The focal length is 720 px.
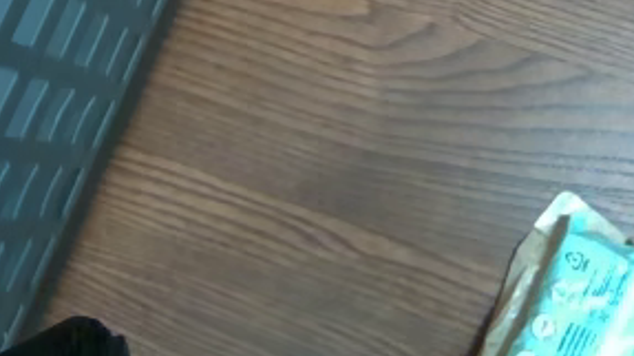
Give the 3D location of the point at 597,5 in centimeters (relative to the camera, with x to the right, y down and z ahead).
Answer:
(15.8, -9.7, 38.1)

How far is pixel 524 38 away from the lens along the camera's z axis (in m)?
0.39

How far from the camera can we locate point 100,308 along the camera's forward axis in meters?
0.44

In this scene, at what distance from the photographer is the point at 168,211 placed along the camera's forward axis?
17.07 inches

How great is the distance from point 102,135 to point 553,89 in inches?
9.48

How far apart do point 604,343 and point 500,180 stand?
104mm

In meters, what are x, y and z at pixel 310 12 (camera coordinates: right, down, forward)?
(-0.003, -0.097, 0.422)

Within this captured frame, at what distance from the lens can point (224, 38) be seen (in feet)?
1.42

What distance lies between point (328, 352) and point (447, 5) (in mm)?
204

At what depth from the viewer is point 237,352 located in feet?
1.37

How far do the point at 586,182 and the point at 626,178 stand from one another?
0.072ft

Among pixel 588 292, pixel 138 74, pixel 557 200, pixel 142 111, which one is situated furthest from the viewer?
pixel 142 111

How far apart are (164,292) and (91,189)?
2.75 inches

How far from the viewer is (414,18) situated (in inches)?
16.01

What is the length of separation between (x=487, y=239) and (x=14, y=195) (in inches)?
8.94

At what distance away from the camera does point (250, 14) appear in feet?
1.41

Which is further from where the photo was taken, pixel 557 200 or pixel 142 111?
pixel 142 111

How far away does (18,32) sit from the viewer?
0.964 feet

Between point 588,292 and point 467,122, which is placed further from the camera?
point 467,122

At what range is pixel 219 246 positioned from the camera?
42.5 centimetres

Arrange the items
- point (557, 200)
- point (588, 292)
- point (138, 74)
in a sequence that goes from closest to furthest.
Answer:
point (588, 292), point (557, 200), point (138, 74)

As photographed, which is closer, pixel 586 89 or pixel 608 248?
pixel 608 248

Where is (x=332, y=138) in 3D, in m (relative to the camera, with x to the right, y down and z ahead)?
(0.010, -0.023, 0.413)
